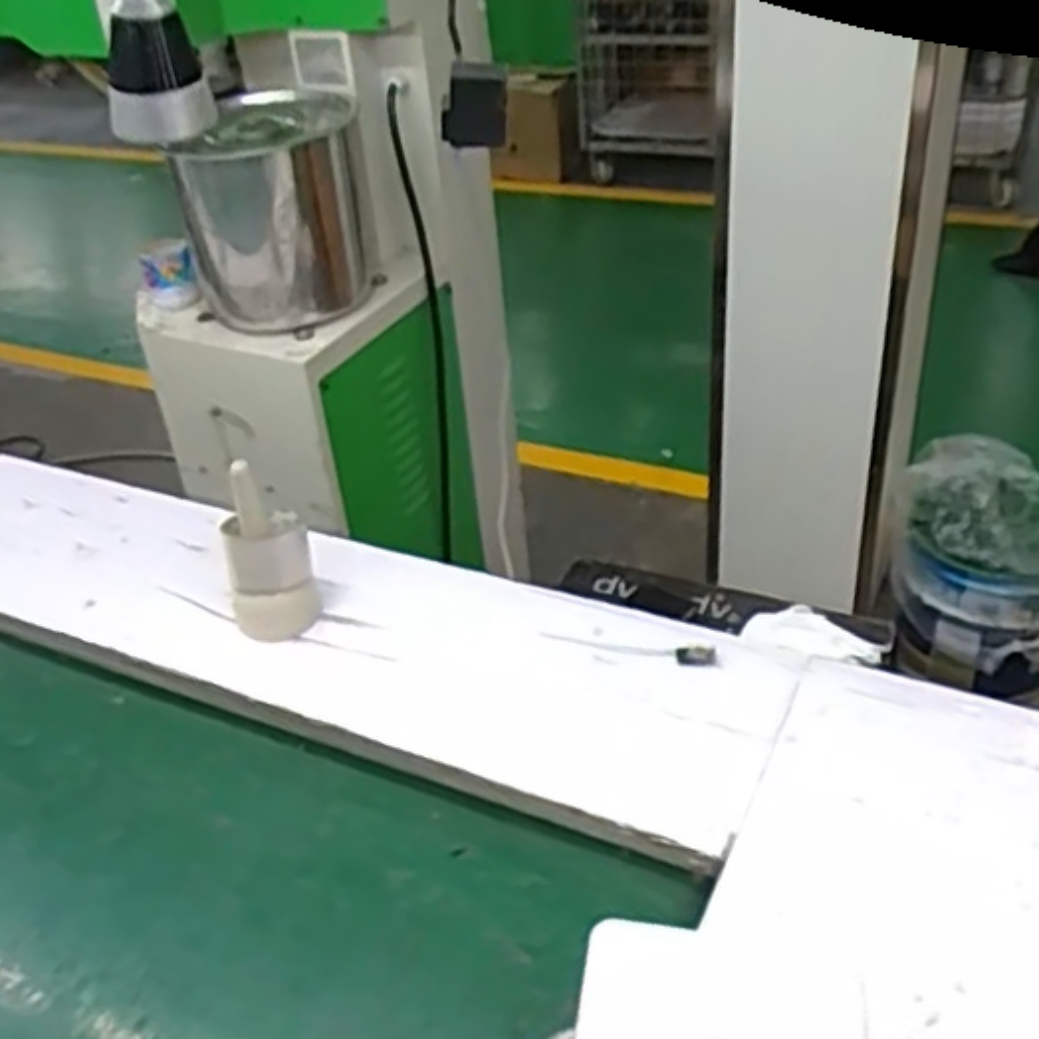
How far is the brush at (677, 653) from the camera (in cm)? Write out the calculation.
Opposite edges: (549, 639), (716, 652)
True size across the view ≈ 16.2 cm
Size in pixels = sqrt((716 - 549)^2 + (652 - 639)^2) = 168 px
Focal length ≈ 1140 px
Depth = focal length * true size / size in pixels = 1140 * 16.2 / 168 = 109.9 cm
